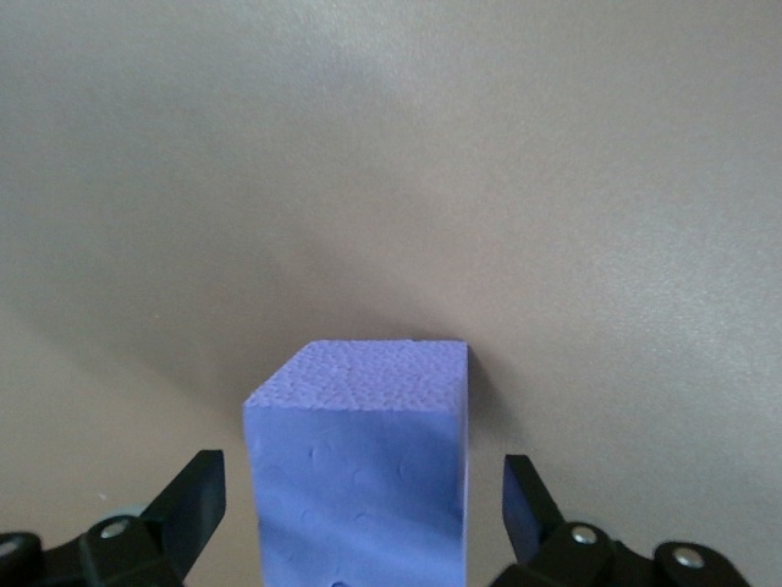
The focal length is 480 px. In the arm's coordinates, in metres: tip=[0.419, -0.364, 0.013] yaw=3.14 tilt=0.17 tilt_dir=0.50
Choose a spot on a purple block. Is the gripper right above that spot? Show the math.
Purple block: at (357, 427)
Where the gripper would land: (365, 477)
Gap right in the picture: about 0.009 m
Gap up in the picture: about 0.039 m
Picture right, in the arm's axes = (cos(yaw), sin(yaw)) = (cos(3.14), sin(3.14)) = (-1.000, 0.002)
Picture up, in the arm's axes = (-sin(yaw), cos(yaw)) = (-0.002, -1.000)
Move = gap right * picture right + gap up * picture up = 0.009 * (-1.000, 0.002) + 0.039 * (-0.002, -1.000) = (-0.009, -0.039) m
Goal = tip + move = (0.419, -0.364) + (-0.009, -0.039) = (0.410, -0.403) m
Length of the move = sqrt((-0.009)^2 + (-0.039)^2) = 0.040 m
Lined up (within 0.02 m)? 0.040 >= 0.02, so no
